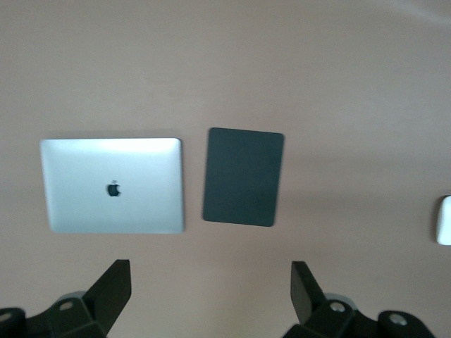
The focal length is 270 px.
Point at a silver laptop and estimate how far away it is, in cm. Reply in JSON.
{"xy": [118, 186], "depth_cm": 59.9}
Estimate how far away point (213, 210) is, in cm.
61.0
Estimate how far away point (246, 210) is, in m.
0.61
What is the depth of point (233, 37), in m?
0.56
